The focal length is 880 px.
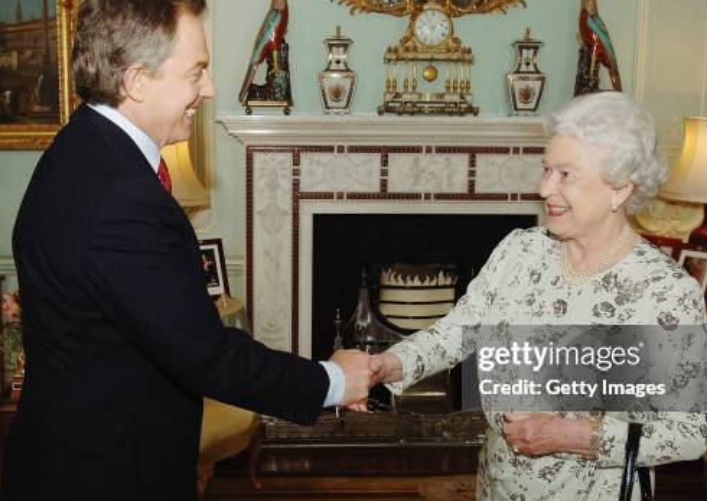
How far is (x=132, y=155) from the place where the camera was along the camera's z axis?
161 centimetres

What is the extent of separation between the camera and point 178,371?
63.6 inches

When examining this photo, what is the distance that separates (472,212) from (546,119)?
2800 mm

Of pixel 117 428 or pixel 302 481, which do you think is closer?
pixel 117 428

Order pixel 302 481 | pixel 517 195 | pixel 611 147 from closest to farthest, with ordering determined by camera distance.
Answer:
pixel 611 147 < pixel 302 481 < pixel 517 195

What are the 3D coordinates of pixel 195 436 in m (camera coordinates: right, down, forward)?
(-0.31, 0.37, 1.76)

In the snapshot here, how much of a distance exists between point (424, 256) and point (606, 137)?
3.13 meters

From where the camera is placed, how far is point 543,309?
6.49 feet

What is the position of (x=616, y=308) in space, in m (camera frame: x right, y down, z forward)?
(0.56, 0.12, 1.88)

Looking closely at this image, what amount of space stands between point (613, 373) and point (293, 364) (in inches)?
26.8

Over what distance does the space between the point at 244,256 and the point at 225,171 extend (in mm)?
474

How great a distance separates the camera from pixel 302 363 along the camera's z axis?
6.07ft

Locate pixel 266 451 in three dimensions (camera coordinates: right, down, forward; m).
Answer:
(-0.43, 0.99, 4.37)

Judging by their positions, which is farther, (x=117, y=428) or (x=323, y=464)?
(x=323, y=464)

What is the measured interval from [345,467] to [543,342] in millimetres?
2438

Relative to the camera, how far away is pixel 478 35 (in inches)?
187

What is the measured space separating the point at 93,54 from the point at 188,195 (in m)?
2.57

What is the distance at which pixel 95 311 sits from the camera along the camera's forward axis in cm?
158

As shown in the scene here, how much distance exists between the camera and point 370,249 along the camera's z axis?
5.00 metres

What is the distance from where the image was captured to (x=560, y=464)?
1.91 m

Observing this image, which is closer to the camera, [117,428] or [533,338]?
[117,428]

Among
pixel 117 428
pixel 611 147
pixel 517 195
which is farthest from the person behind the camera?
pixel 517 195

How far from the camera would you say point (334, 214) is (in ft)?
16.0
